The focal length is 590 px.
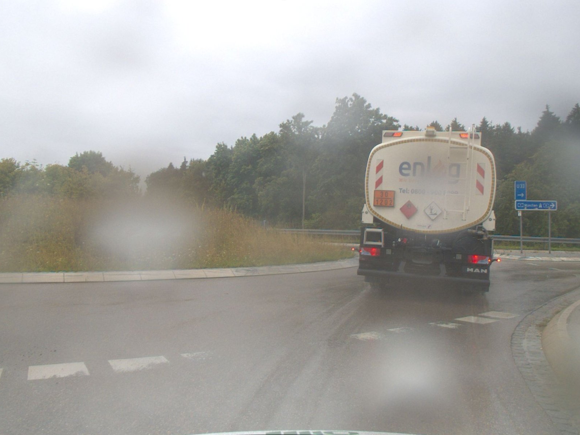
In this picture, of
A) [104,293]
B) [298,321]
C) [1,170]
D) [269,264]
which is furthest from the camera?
[1,170]

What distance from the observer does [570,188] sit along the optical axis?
144 feet

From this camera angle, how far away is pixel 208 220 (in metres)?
15.6

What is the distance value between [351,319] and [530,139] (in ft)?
14.5

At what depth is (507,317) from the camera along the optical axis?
34.1ft

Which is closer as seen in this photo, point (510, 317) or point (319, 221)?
point (510, 317)

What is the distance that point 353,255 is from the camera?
11.1 metres

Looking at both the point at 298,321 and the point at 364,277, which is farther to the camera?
the point at 364,277

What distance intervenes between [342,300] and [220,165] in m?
6.17

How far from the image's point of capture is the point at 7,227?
15.5 metres

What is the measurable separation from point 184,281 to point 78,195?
340 centimetres

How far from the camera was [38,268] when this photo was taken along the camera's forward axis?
13.3 m

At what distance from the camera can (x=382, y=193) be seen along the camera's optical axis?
11.1m

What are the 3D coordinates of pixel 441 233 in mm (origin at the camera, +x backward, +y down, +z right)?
(-10747, 282, 2770)

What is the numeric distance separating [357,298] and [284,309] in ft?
15.8

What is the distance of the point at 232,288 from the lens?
1548 cm

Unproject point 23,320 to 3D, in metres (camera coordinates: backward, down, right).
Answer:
(-13.99, 2.35, -6.41)

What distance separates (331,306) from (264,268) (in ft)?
17.7

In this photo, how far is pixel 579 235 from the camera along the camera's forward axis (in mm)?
43370

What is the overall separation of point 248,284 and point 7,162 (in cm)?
1129

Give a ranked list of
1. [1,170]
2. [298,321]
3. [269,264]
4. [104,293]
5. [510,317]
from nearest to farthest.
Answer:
[298,321] → [510,317] → [104,293] → [269,264] → [1,170]

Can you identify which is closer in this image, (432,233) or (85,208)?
(432,233)

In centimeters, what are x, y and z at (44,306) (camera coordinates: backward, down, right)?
(-1426, 207, -602)
